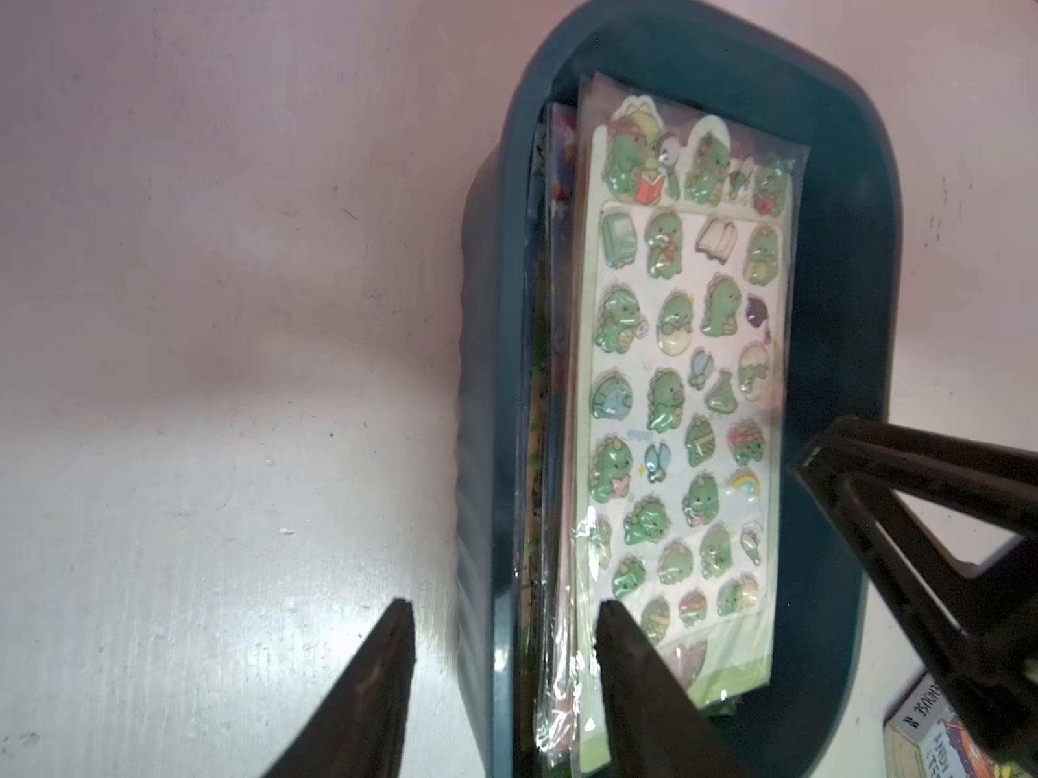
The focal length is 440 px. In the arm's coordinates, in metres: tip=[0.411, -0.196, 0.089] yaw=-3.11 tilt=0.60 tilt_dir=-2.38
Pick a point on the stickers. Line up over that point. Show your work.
Stickers: at (686, 377)
Going straight down, the gripper lands at: (414, 516)
Error right in the picture ≈ 0.092 m
Error up in the picture ≈ 0.047 m
Picture right, in the arm's axes = (cos(yaw), sin(yaw)) = (cos(-3.11), sin(-3.11)) = (-1.000, -0.032)
Picture up, in the arm's axes = (-sin(yaw), cos(yaw)) = (0.032, -1.000)
Move = error right × picture right + error up × picture up = 0.092 × (-1.000, -0.032) + 0.047 × (0.032, -1.000) = (-0.090, -0.050) m
New position = tip + move = (0.411, -0.196) + (-0.090, -0.050) = (0.321, -0.246) m
Length of the move = √((-0.090)² + (-0.050)²) = 0.103 m
Lined up before the move (within 0.02 m)? 0.103 ≥ 0.02, so no
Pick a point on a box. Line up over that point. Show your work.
Box: at (840, 215)
Going straight down, the gripper lands at: (414, 516)
Error right in the picture ≈ 0.159 m
Error up in the picture ≈ 0.105 m
Picture right, in the arm's axes = (cos(yaw), sin(yaw)) = (cos(-3.11), sin(-3.11)) = (-1.000, -0.032)
Picture up, in the arm's axes = (-sin(yaw), cos(yaw)) = (0.032, -1.000)
Move = error right × picture right + error up × picture up = 0.159 × (-1.000, -0.032) + 0.105 × (0.032, -1.000) = (-0.156, -0.110) m
New position = tip + move = (0.411, -0.196) + (-0.156, -0.110) = (0.255, -0.306) m
Length of the move = √((-0.156)² + (-0.110)²) = 0.191 m
Lined up before the move (within 0.02 m)? 0.191 ≥ 0.02, so no
